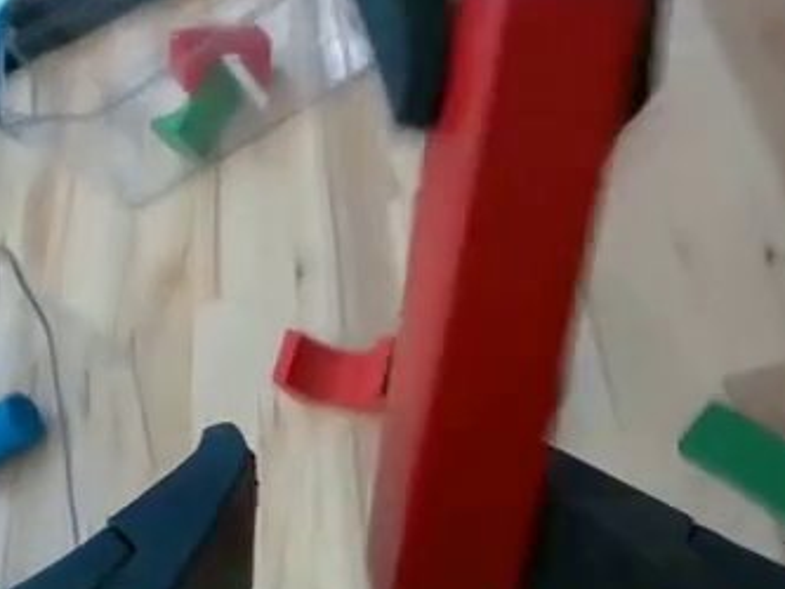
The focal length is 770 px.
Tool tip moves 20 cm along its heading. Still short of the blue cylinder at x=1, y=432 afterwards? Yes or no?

yes

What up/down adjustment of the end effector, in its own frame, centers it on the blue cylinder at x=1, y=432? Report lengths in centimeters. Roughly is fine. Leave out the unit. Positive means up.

-16

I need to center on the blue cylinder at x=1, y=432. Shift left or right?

left

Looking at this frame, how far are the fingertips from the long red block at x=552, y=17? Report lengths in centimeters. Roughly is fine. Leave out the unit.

6

